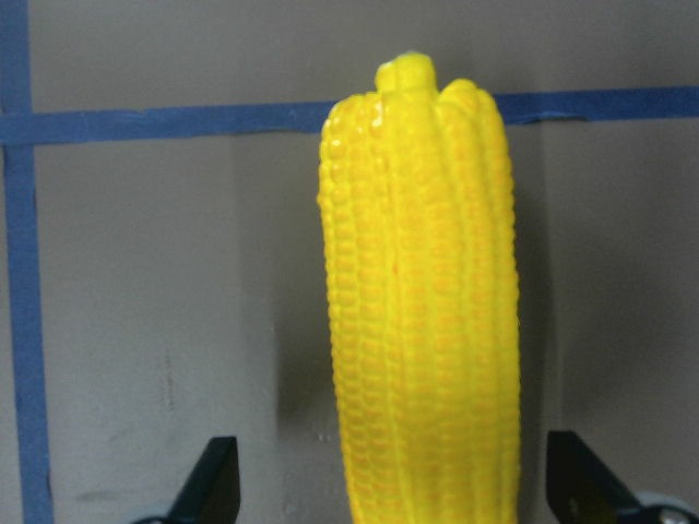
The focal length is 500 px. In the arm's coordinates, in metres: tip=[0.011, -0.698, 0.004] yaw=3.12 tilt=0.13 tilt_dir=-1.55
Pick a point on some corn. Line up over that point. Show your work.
Corn: at (416, 191)
Going straight down, the gripper lands at: (390, 448)
Error right in the picture ~ 0.004 m
Error up in the picture ~ 0.073 m
Picture right, in the arm's axes = (cos(yaw), sin(yaw)) = (cos(3.12), sin(3.12)) = (-1.000, 0.022)
Picture up, in the arm's axes = (-sin(yaw), cos(yaw)) = (-0.022, -1.000)
Move = error right * picture right + error up * picture up = 0.004 * (-1.000, 0.022) + 0.073 * (-0.022, -1.000) = (-0.006, -0.073) m
Target = tip + move = (0.011, -0.698) + (-0.006, -0.073) = (0.005, -0.771) m
Length of the move = sqrt((-0.006)**2 + (-0.073)**2) = 0.073 m
Lined up to begin with (within 0.02 m)? 0.073 >= 0.02, so no
